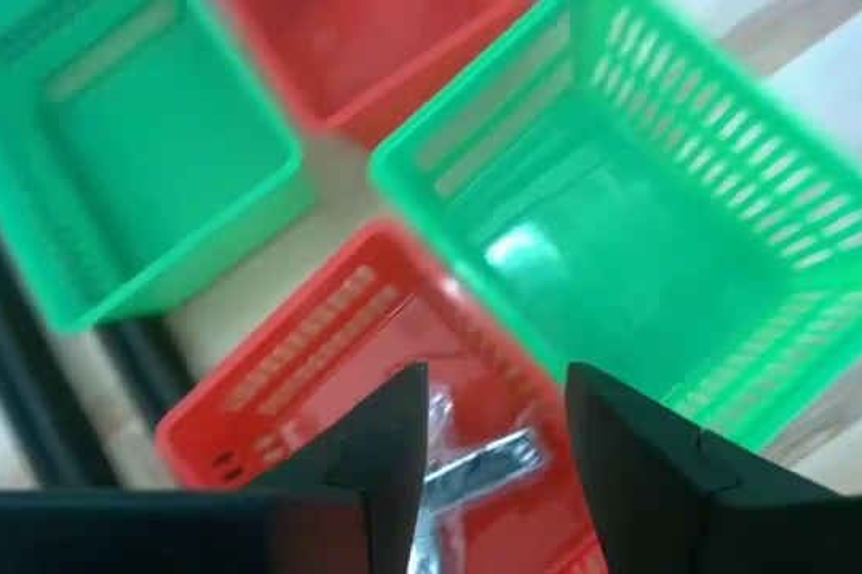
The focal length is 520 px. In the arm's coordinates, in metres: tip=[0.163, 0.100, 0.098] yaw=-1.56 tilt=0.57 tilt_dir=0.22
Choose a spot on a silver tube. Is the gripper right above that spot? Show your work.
Silver tube: pixel (479, 467)
Going straight down, the gripper lands at: (519, 389)
Gap right in the picture ≈ -0.016 m
Gap up in the picture ≈ -0.031 m
Picture right, in the arm's axes = (cos(yaw), sin(yaw)) = (cos(-1.56), sin(-1.56)) = (0.011, -1.000)
Picture up, in the arm's axes = (-sin(yaw), cos(yaw)) = (1.000, 0.011)
Move = gap right × picture right + gap up × picture up = -0.016 × (0.011, -1.000) + (-0.031) × (1.000, 0.011) = (-0.031, 0.016) m
New position = tip + move = (0.163, 0.100) + (-0.031, 0.016) = (0.132, 0.116) m
Distance to move = √((-0.031)² + 0.016²) = 0.035 m
Lined up (within 0.02 m)? 0.035 ≥ 0.02, so no
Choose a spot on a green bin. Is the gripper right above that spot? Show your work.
Green bin: pixel (671, 239)
Going straight down, the gripper lands at: (519, 389)
Gap right in the picture ≈ 0.066 m
Gap up in the picture ≈ 0.061 m
Picture right, in the arm's axes = (cos(yaw), sin(yaw)) = (cos(-1.56), sin(-1.56)) = (0.011, -1.000)
Picture up, in the arm's axes = (-sin(yaw), cos(yaw)) = (1.000, 0.011)
Move = gap right × picture right + gap up × picture up = 0.066 × (0.011, -1.000) + 0.061 × (1.000, 0.011) = (0.062, -0.065) m
New position = tip + move = (0.163, 0.100) + (0.062, -0.065) = (0.225, 0.035) m
Distance to move = √(0.062² + (-0.065)²) = 0.090 m
Lined up (within 0.02 m)? 0.090 ≥ 0.02, so no
